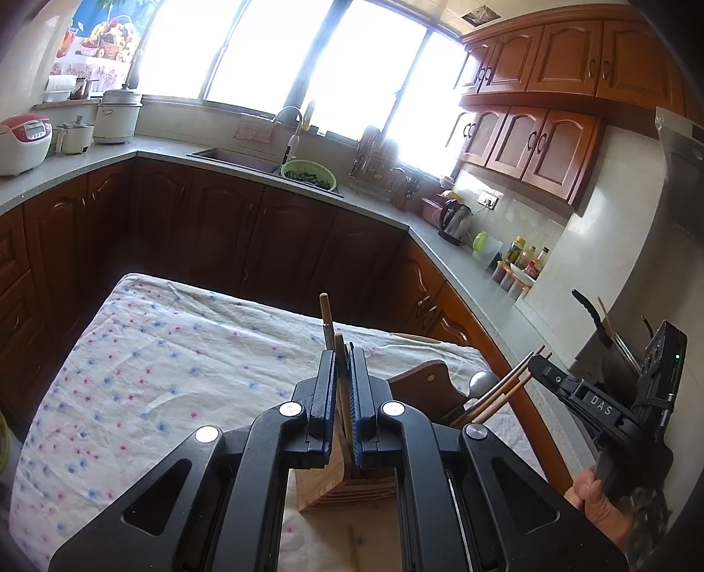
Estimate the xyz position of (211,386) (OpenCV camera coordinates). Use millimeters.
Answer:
(-159, 121, 297)

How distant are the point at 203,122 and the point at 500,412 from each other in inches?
78.82

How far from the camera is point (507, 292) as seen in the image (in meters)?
1.027

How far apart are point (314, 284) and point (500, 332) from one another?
3.205 feet

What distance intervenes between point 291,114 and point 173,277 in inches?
46.82

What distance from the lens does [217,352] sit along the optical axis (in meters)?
0.347

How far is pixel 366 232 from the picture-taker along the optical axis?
1.295m

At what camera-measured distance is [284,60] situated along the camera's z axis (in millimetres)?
1345

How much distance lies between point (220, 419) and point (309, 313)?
1.249 meters

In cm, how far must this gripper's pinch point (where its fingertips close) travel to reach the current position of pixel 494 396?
18.2

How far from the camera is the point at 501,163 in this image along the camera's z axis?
41.68 inches

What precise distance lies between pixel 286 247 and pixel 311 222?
176 mm

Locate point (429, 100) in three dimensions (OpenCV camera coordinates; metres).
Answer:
(0.674, -1.391, 1.580)

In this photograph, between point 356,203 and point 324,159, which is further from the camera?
point 324,159

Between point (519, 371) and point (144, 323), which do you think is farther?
point (144, 323)

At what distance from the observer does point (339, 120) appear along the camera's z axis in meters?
1.618

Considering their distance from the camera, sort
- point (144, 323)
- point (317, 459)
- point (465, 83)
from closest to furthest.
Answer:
point (317, 459), point (144, 323), point (465, 83)

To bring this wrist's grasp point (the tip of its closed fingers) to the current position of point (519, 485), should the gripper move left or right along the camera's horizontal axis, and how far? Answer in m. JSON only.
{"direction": "right", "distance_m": 0.045}

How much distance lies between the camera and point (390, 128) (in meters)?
1.680

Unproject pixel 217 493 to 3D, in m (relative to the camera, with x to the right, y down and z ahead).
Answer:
(-0.030, 0.050, 0.047)

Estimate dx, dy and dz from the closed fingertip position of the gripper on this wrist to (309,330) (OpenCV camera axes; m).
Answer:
(-0.049, 0.035, 0.322)

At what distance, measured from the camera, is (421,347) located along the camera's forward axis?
532mm

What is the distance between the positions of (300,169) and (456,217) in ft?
2.971

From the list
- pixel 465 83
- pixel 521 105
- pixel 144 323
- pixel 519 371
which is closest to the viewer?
pixel 519 371

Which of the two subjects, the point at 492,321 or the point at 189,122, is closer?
the point at 492,321

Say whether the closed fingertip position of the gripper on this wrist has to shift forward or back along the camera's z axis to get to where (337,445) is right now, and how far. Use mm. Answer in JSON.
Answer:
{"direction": "forward", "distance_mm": 35}

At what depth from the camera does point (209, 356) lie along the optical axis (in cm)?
33.4
